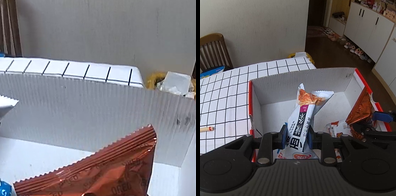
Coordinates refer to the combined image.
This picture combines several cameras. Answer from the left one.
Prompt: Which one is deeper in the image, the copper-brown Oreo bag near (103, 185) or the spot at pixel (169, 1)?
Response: The spot at pixel (169, 1)

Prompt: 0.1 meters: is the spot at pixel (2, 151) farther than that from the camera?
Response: Yes

